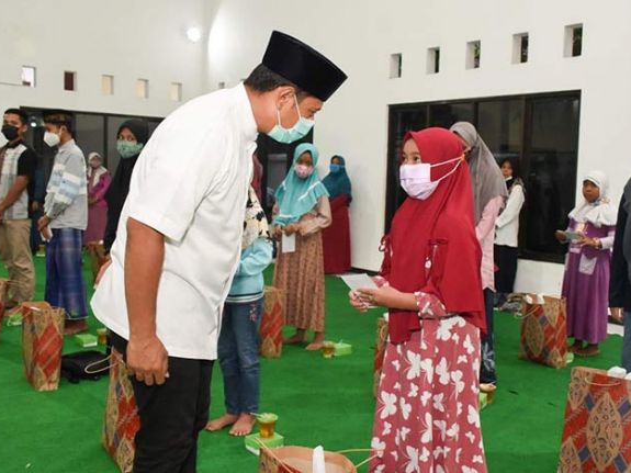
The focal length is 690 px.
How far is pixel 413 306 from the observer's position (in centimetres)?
224

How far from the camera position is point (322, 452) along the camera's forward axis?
71.8 inches

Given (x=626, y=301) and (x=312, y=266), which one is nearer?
(x=626, y=301)

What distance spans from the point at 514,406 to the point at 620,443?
115 cm

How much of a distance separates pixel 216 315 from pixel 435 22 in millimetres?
6765

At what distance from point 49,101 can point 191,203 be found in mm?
9776

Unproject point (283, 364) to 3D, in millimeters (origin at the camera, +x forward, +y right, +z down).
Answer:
(4526, -208, 843)

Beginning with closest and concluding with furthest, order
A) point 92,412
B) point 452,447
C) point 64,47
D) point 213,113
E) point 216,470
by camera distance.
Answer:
point 213,113 < point 452,447 < point 216,470 < point 92,412 < point 64,47

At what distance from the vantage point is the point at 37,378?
3.81 meters

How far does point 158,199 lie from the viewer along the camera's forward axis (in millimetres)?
1488

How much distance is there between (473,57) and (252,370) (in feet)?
17.6

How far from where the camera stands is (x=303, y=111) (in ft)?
5.80

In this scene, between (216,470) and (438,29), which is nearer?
(216,470)

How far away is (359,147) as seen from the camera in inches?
349

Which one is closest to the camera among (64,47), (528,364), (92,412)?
(92,412)

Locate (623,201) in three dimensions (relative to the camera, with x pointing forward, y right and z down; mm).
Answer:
(3073, 1400, -159)

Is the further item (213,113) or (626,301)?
(626,301)

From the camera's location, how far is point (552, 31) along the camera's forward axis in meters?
6.57

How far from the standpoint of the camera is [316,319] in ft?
16.1

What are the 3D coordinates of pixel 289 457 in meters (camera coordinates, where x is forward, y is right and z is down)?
(2.06, -0.08, 0.66)

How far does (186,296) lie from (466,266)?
998 millimetres

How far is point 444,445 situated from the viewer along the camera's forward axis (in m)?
2.32

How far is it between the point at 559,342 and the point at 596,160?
238 cm
